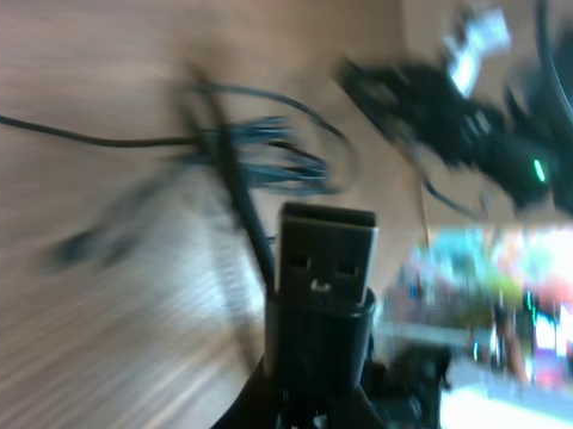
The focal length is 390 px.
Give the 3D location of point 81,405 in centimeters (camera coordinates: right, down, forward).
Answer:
(-13.4, 12.6, 26.0)

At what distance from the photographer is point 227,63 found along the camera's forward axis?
365 millimetres

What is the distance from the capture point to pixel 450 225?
2.899 feet

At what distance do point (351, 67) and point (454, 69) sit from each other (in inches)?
3.99

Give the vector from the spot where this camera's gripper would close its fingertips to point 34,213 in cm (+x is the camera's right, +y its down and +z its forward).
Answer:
(-15.4, -3.4, 14.2)

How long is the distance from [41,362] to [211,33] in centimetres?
28.7

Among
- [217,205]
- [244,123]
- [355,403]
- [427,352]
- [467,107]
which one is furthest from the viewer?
[427,352]

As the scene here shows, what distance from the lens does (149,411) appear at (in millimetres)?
302

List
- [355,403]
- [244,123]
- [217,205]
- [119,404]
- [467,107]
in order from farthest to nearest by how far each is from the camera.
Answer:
[244,123]
[217,205]
[467,107]
[119,404]
[355,403]

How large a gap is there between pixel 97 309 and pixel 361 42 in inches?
20.92

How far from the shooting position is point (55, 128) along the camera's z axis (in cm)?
24.6

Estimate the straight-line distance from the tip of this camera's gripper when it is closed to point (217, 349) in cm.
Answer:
28.8

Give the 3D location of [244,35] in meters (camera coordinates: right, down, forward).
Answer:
(-0.041, -0.177, 0.383)

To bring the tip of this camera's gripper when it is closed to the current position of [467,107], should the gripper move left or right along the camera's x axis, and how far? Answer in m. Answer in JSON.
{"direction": "right", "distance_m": 0.145}

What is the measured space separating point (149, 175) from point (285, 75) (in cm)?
21.7

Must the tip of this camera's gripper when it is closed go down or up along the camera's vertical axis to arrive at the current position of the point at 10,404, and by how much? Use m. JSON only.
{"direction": "down", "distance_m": 0.075}

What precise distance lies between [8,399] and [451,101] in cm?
36.6

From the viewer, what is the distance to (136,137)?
29.1 centimetres

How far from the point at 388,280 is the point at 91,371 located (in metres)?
0.551

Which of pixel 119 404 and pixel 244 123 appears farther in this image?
pixel 244 123

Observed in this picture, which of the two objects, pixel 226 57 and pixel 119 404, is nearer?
pixel 119 404

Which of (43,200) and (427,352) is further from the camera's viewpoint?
(427,352)

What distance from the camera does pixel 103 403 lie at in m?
0.272

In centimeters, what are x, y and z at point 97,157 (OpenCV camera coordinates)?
(-12.7, -3.8, 26.7)

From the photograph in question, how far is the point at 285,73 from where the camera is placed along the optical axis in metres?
0.441

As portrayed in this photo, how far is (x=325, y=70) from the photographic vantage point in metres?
0.512

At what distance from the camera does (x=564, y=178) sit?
11.18 inches
